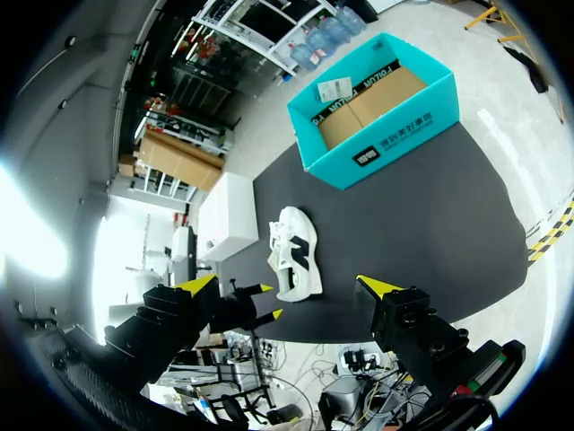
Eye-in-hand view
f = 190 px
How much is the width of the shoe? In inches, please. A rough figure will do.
About 5 in
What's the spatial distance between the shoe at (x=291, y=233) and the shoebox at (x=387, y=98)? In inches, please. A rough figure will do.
About 20 in
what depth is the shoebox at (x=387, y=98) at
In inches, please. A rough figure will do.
About 17 in
